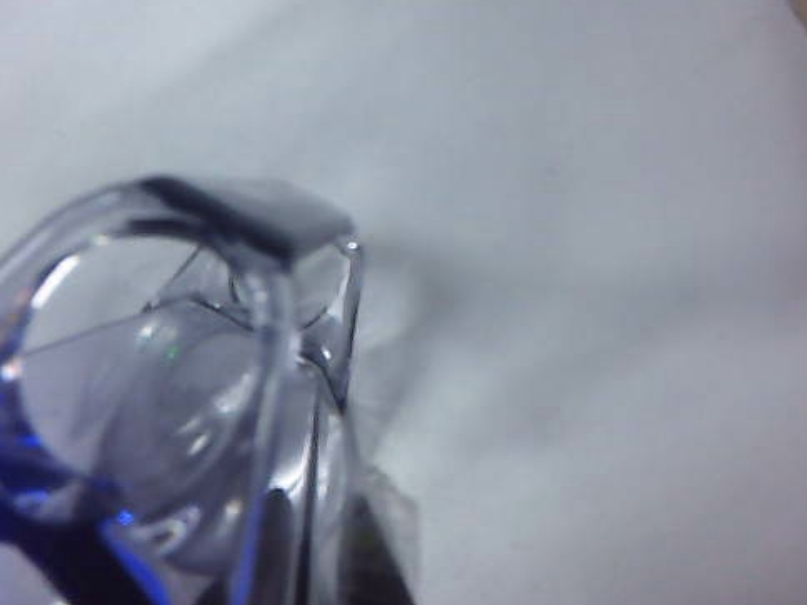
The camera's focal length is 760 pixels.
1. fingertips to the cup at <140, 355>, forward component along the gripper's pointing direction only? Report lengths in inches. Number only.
2.3
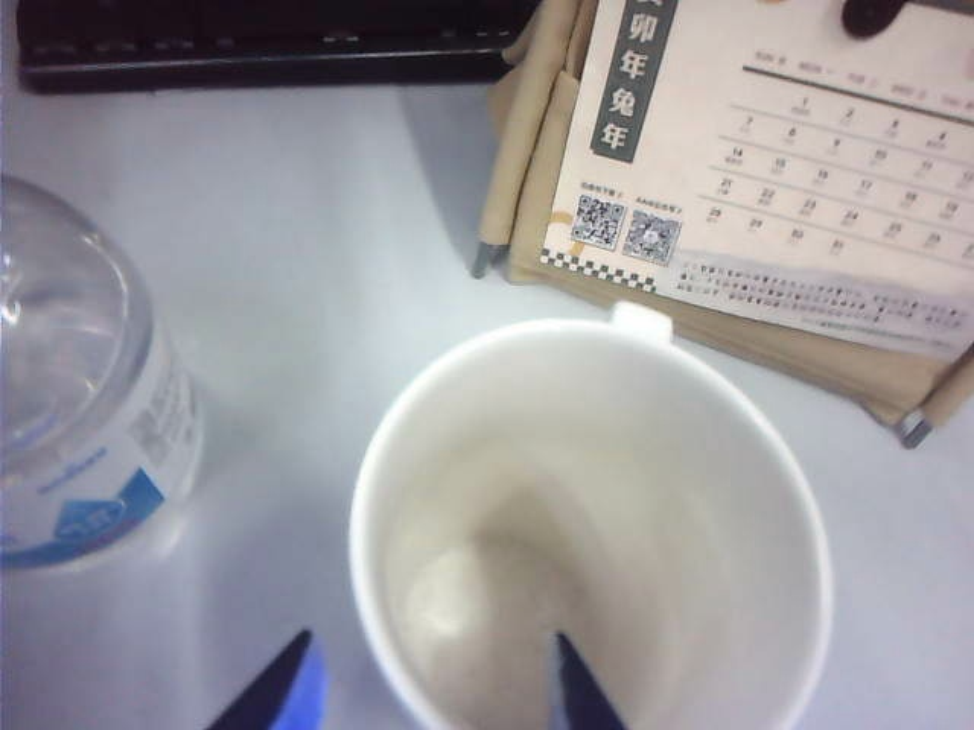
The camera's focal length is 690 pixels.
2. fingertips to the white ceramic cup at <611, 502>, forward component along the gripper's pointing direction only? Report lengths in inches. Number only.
3.1
